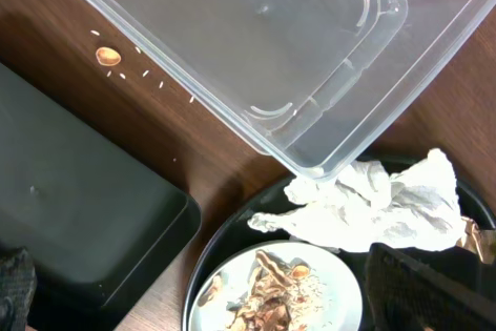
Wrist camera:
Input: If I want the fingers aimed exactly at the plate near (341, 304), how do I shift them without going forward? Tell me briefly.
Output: 14.9 cm right and 24.6 cm down to line up with the plate near (341, 304).
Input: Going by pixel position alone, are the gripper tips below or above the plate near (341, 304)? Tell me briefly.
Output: The gripper tips appear above the plate near (341, 304) in the photo.
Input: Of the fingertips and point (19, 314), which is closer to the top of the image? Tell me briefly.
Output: The fingertips are closer to the top edge than point (19, 314).
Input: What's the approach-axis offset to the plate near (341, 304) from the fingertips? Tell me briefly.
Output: 18.1 cm forward.
